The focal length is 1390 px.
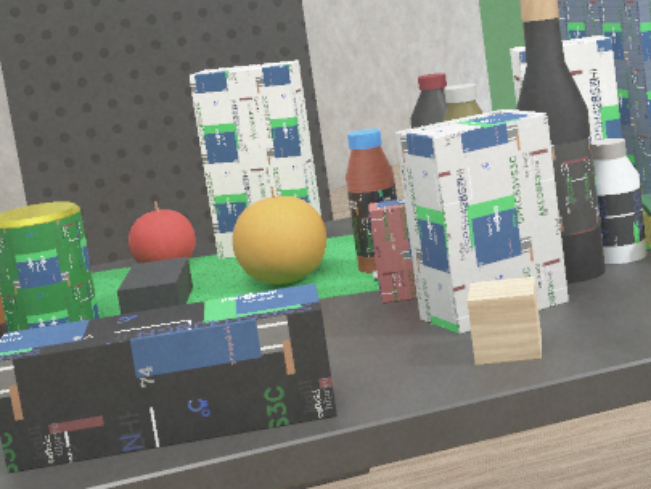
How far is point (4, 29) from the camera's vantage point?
2.24m

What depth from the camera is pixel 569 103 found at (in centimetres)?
109.8

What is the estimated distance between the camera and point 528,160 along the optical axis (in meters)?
1.04

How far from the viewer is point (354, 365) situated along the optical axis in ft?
3.29

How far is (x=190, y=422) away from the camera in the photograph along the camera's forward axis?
2.945 ft

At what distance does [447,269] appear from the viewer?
1.03 meters

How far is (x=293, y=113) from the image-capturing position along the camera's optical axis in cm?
133.9

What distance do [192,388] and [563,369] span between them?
0.24m

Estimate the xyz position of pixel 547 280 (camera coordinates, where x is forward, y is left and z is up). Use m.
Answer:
(1.062, -0.170, -0.028)

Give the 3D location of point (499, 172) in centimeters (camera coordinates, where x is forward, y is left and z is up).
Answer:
(103.0, -12.9, 5.3)

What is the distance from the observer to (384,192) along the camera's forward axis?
123.7cm

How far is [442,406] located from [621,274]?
0.982 ft

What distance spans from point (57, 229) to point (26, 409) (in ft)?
0.92

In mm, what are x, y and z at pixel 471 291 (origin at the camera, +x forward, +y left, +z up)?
(973, -102, -33)

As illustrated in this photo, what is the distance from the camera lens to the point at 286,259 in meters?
1.23
